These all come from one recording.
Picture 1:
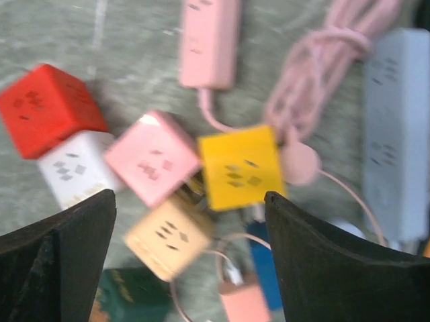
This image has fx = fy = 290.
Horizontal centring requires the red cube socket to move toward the right.
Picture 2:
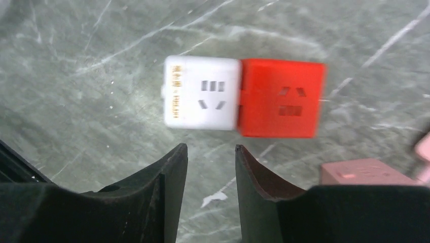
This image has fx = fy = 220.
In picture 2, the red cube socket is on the right.
